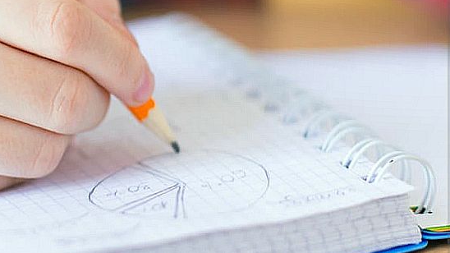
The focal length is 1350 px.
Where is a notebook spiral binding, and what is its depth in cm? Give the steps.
Pixel: (314, 117)
Edges: (186, 24), (433, 196)
Size in pixels = sqrt((433 - 186)^2 + (196 - 24)^2) = 301 px
Physical size: about 9.5 cm
Distance from the camera = focal length * physical size / size in pixels = 1350 * 9.5 / 301 = 42.6 cm
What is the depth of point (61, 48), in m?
0.382
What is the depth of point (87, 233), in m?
0.359
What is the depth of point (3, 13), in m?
0.383
